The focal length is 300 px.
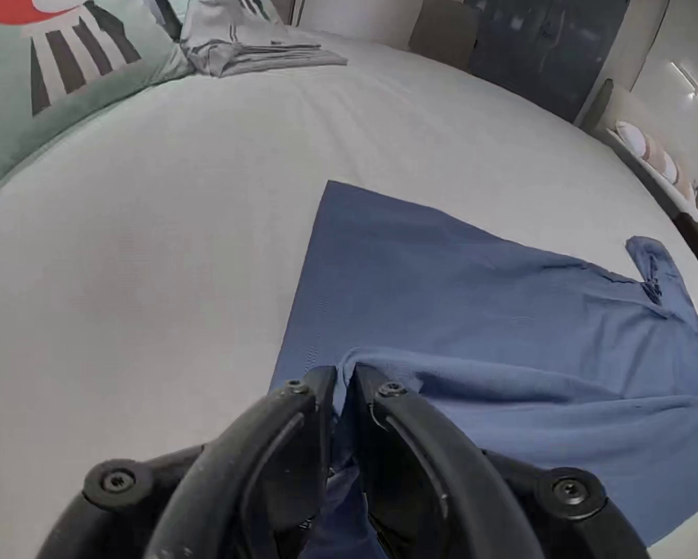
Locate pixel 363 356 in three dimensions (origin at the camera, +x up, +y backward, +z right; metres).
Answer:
(-0.040, -0.150, 0.007)

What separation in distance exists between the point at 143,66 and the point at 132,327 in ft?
1.277

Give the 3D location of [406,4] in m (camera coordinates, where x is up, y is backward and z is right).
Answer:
(2.139, -1.605, 0.455)

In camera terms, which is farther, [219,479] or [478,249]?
[478,249]

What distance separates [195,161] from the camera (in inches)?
9.25

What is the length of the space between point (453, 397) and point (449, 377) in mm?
14

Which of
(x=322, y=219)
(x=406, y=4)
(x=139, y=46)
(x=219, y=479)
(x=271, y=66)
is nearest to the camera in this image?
(x=219, y=479)

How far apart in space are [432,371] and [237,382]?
3.99 inches

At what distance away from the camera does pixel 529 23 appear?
1500mm

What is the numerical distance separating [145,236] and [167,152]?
114mm

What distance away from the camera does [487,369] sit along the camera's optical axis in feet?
0.508

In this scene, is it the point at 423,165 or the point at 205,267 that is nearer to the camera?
the point at 205,267

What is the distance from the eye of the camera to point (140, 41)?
25.2 centimetres

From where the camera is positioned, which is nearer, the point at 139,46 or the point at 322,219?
the point at 322,219

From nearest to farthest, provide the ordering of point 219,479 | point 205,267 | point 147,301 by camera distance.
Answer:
point 219,479 < point 147,301 < point 205,267

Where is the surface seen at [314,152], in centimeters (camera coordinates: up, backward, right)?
(12.7, -27.7, -3.5)

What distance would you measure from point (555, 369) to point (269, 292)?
7.87 inches

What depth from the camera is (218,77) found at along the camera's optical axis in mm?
369

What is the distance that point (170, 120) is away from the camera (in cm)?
27.0

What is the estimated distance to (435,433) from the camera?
0.221ft

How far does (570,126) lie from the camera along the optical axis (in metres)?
0.846

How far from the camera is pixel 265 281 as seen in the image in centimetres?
18.0

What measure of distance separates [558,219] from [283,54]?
22.02 inches
